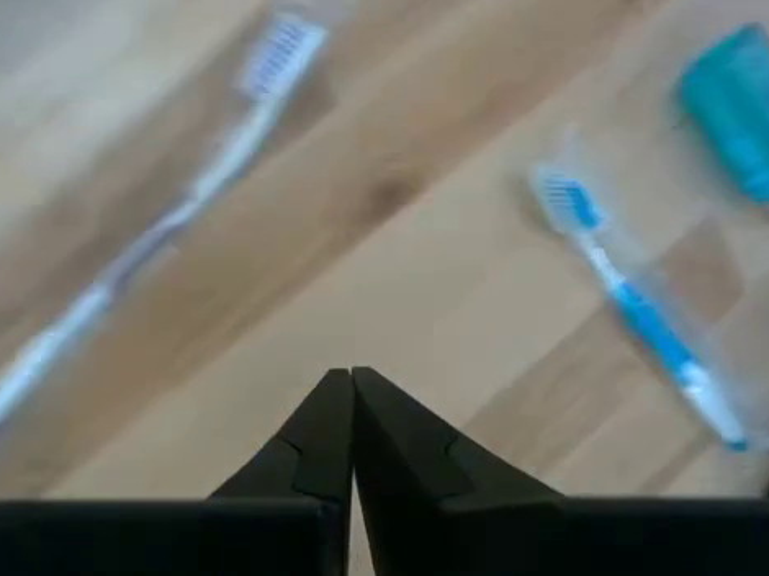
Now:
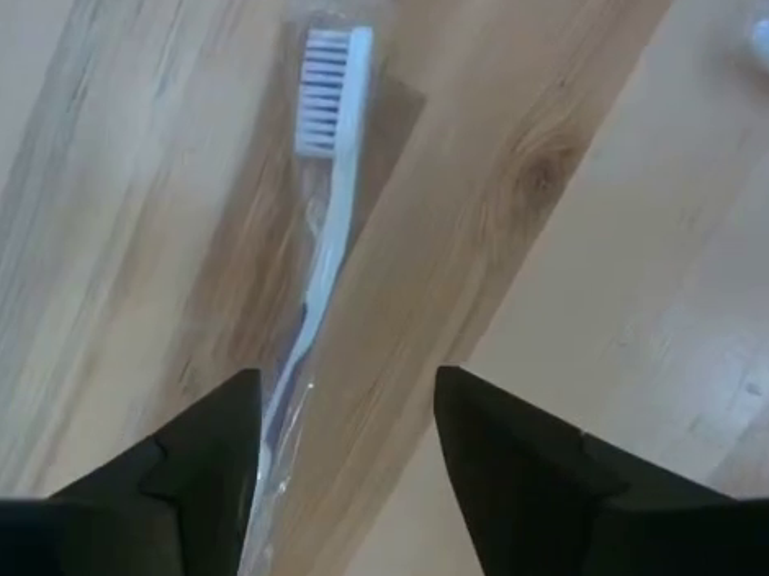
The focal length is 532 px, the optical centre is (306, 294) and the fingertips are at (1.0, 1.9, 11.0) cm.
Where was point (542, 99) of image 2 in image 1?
[407, 149]
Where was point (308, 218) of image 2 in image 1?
[220, 133]
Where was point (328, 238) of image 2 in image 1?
[237, 148]
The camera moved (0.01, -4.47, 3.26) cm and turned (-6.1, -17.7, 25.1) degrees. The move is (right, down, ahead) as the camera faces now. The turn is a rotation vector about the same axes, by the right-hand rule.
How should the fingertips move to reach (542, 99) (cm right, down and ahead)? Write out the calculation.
In image 1: (407, 149)
Lens distortion: small
Corrected for the turn = (407, 149) rotated by (6.1, 17.7, -25.1) degrees = (498, -2)
Disparity in y = -2 − 99 = -101 px
Pixels from centre = -2 − 294 = -296 px
Depth = (focal length × move down − pixels from centre × move ahead) / disparity = (532 × (-4.47) − (-296) × 3.26) / (-101) = (-2378.04 − (-964.96)) / (-101) = -1413.08 / (-101) = 14.0 cm
Right of the camera = (x − centre x) × depth / focal length = (542 − 306) × 14.0 / 532 = 6.2 cm
Down from the camera = (y − centre y) × depth / focal length = (99 − 294) × 14.0 / 532 = -5.1 cm
From the fingertips = (right, down, depth) − fingertips = (6.2, -5.1, 14.0) − (1.0, 1.9, 11.0) = (5.2, -7.0, 3.0) cm
If I closed now, would that point be between the fingertips? no
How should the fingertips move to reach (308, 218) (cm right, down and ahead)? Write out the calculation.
In image 1: (220, 133)
Lens distortion: small
Corrected for the turn = (220, 133) rotated by (6.1, 17.7, -25.1) degrees = (307, 92)
Disparity in y = 92 − 218 = -126 px
Pixels from centre = 92 − 294 = -202 px
Depth = (focal length × move down − pixels from centre × move ahead) / disparity = (532 × (-4.47) − (-202) × 3.26) / (-126) = (-2378.04 − (-658.52)) / (-126) = -1719.52 / (-126) = 13.6 cm
Right of the camera = (x − centre x) × depth / focal length = (308 − 306) × 13.6 / 532 = 0.1 cm
Down from the camera = (y − centre y) × depth / focal length = (218 − 294) × 13.6 / 532 = -1.9 cm
From the fingertips = (right, down, depth) − fingertips = (0.1, -1.9, 13.6) − (1.0, 1.9, 11.0) = (-0.9, -3.8, 2.6) cm
If I closed now, would that point be between the fingertips? no
